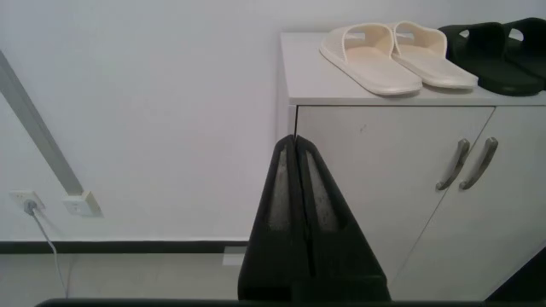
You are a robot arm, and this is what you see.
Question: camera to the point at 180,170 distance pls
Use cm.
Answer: It's roughly 68.1 cm from the lens.

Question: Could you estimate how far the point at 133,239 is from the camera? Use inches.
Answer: Maybe 33.4 in.

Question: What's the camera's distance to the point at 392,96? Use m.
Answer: The camera is 0.296 m from the point at 392,96.

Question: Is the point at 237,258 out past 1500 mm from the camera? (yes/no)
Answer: no

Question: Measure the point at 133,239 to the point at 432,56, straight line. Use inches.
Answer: Just about 34.9 in.

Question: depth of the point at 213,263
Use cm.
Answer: The depth is 86.8 cm.

